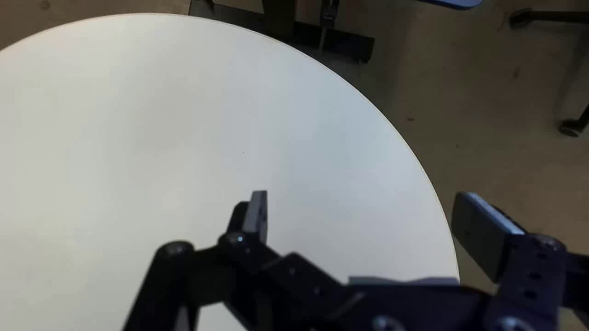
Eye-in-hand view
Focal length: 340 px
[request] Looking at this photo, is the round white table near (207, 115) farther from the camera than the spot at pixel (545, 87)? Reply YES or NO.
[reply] NO
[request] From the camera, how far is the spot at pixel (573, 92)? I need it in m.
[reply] 1.387 metres
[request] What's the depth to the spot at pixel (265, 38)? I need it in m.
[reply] 0.487 metres
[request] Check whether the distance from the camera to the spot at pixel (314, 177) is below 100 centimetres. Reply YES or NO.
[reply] YES
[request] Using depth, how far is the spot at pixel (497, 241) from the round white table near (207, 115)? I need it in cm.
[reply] 43.9 centimetres
